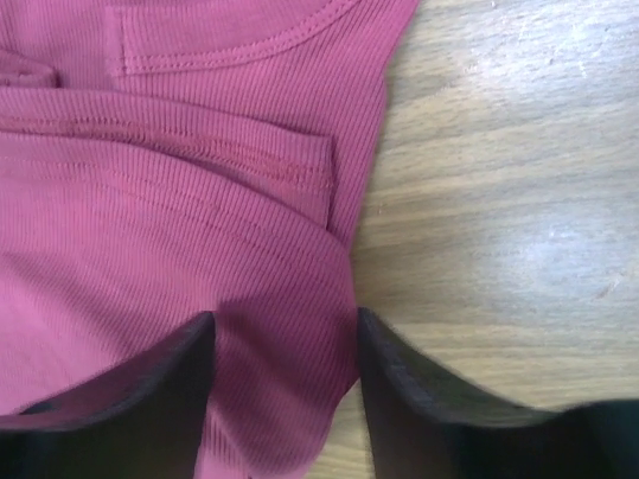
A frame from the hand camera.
* **sensor-to-spot at pixel 74,210 distance:** 16.1 cm
* **3D dist the spot at pixel 74,210 to the spot at pixel 68,102:** 3.6 cm
* **more distant: the spot at pixel 68,102 or the spot at pixel 355,439:** the spot at pixel 355,439
